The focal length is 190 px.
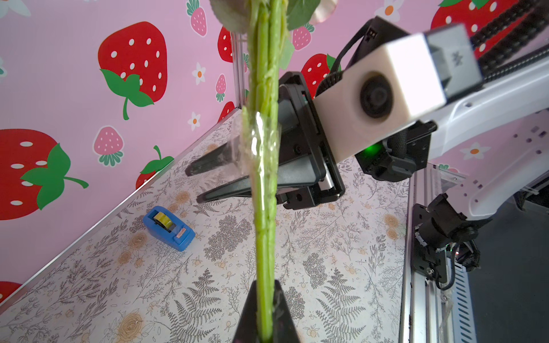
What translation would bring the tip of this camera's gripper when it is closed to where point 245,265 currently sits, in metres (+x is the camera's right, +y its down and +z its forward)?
(-0.052, 0.138, 0.348)

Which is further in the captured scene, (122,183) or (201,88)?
(201,88)

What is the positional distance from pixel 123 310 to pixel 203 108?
0.58m

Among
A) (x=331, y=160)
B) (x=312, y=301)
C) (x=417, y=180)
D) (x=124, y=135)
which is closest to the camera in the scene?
(x=331, y=160)

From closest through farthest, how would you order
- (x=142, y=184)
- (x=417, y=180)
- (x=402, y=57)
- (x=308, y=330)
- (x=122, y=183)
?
(x=402, y=57) < (x=308, y=330) < (x=122, y=183) < (x=142, y=184) < (x=417, y=180)

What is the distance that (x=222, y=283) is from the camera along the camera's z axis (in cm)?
41.9

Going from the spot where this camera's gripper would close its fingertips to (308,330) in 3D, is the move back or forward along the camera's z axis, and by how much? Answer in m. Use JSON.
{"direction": "forward", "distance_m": 0.275}

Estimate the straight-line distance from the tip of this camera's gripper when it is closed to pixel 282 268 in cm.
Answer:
37.5

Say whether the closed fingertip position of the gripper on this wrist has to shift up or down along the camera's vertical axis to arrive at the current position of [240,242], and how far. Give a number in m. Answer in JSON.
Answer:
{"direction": "down", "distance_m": 0.100}

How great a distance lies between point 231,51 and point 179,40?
239 millimetres

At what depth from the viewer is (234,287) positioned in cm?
41.4

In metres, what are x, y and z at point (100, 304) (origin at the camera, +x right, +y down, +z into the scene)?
(-0.341, 0.242, 0.390)

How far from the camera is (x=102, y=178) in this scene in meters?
0.46

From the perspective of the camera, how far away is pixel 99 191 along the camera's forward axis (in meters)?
0.46

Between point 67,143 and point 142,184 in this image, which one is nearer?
point 67,143

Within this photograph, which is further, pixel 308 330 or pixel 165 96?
pixel 165 96

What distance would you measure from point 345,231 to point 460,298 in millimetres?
256

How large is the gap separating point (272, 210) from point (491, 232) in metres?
0.75

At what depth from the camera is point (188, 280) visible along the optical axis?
421 millimetres

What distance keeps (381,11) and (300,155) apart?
62.8 centimetres

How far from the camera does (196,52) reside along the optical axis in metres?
0.59

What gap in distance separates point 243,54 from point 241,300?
752 mm

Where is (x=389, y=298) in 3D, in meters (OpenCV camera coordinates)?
(0.261, 0.242, 0.410)

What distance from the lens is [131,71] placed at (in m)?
0.44

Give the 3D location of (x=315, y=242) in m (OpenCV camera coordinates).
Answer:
(0.119, 0.152, 0.480)

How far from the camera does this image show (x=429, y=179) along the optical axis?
2.042 feet

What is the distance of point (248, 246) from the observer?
0.47m
